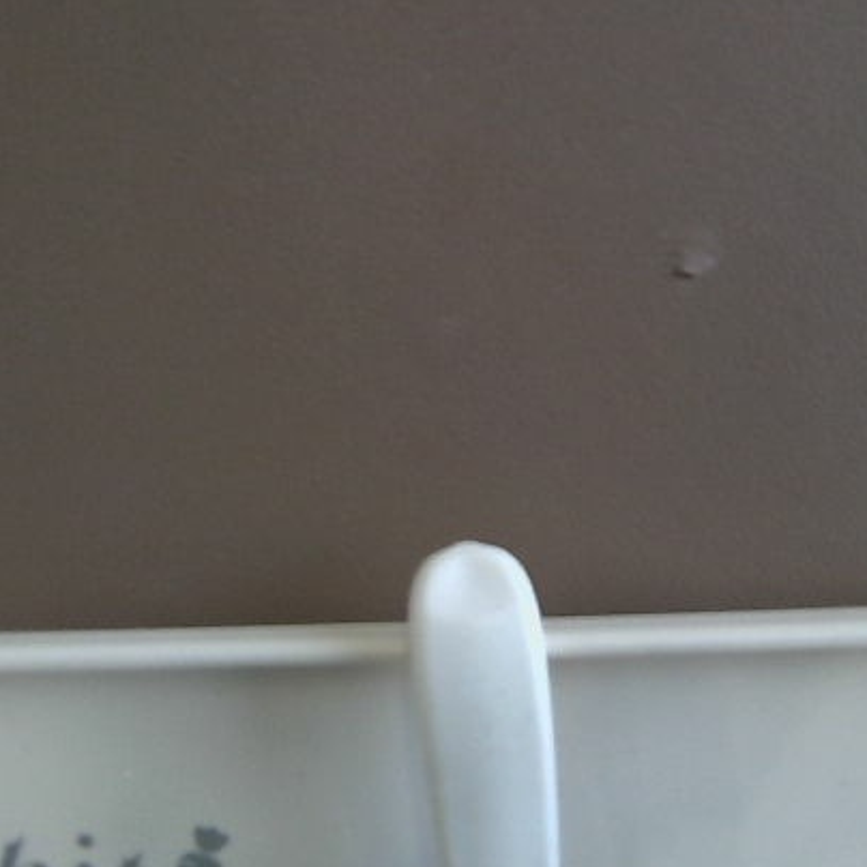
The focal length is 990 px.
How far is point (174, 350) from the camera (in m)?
0.140
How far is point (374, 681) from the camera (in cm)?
15.0
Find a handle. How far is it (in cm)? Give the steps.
Pixel: (479, 664)
Opposite edges: (429, 740), (553, 728)
Size in the image = √((553 - 429)² + (740 - 728)²) = 125 px
Actual size ≈ 1.6 cm
Depth = focal length × actual size / size in the image = 990 × 1.6 / 125 = 12.7 cm
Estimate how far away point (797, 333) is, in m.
0.140
